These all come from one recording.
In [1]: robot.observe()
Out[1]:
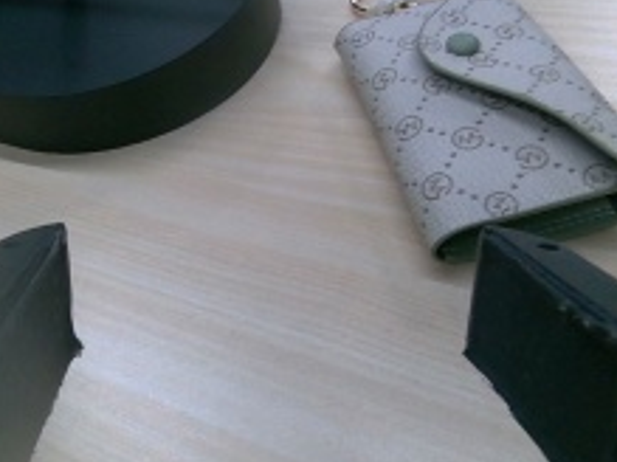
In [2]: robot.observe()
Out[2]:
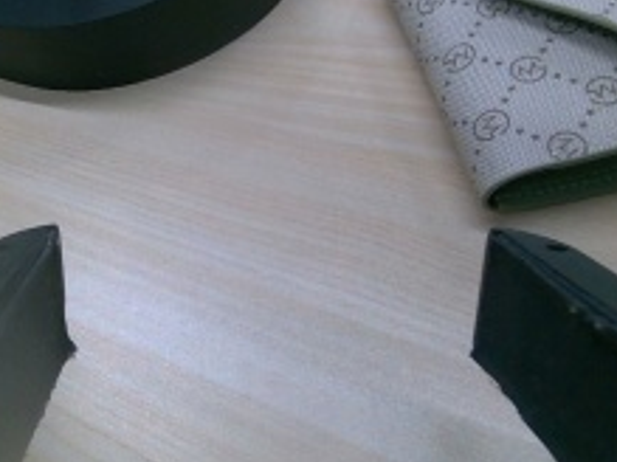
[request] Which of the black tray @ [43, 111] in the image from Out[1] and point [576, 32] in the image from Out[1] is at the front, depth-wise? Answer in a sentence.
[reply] Of the black tray @ [43, 111] in the image from Out[1] and point [576, 32] in the image from Out[1], the one in front from the camera's view is the black tray @ [43, 111] in the image from Out[1].
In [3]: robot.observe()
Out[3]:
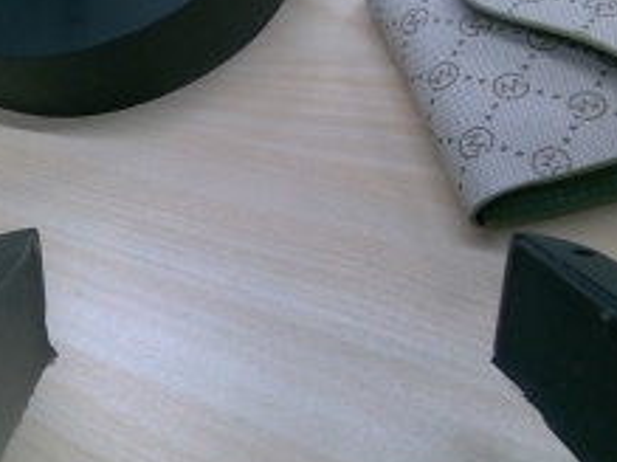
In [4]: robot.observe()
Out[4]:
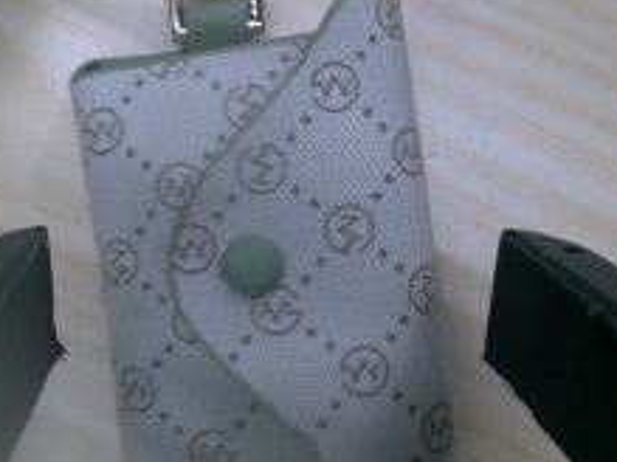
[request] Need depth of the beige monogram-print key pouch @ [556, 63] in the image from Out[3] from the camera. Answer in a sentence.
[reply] Measured from the camera, the beige monogram-print key pouch @ [556, 63] in the image from Out[3] is 16.8 cm away.
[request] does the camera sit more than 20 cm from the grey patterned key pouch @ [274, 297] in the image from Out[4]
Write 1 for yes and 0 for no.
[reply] 0
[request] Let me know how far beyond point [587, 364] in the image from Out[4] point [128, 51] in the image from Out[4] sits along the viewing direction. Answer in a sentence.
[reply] The distance from the camera to point [128, 51] in the image from Out[4] minus the distance to point [587, 364] in the image from Out[4] comes out to 4.7 cm.
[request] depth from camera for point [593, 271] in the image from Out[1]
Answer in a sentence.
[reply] The distance from the camera to point [593, 271] in the image from Out[1] comes out to 8.6 cm.
